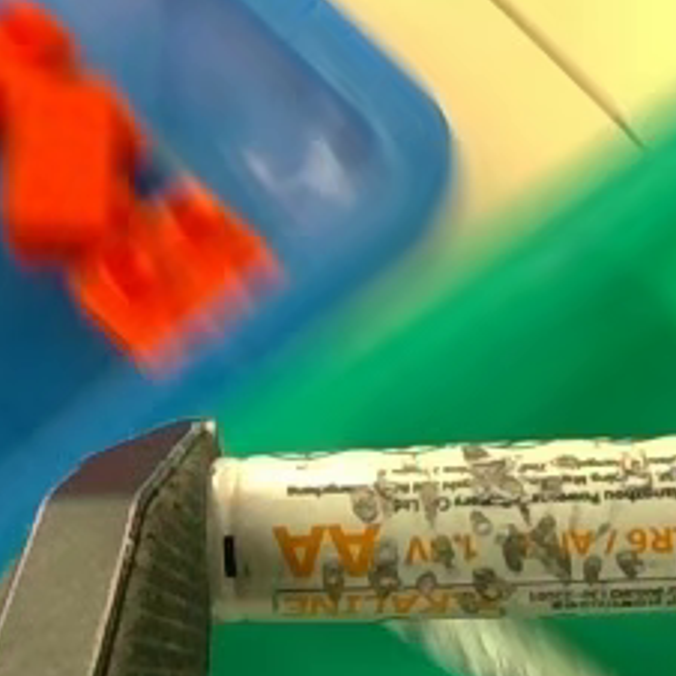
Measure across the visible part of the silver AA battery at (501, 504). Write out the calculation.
Real span ≈ 1.4 cm
Edges: (499, 445), (505, 615)
Apparent span = √((505 - 499)² + (615 - 445)²) = 170 px
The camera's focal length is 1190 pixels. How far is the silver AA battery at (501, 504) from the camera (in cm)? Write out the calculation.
Depth = focal length × real span / apparent span = 1190 × 1.4 / 170 = 9.8 cm
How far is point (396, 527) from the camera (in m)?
0.095
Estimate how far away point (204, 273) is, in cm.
21.3
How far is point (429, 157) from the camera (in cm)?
17.4
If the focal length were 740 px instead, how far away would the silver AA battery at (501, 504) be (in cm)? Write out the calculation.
Depth = focal length × real span / apparent span = 740 × 1.4 / 170 = 6.1 cm
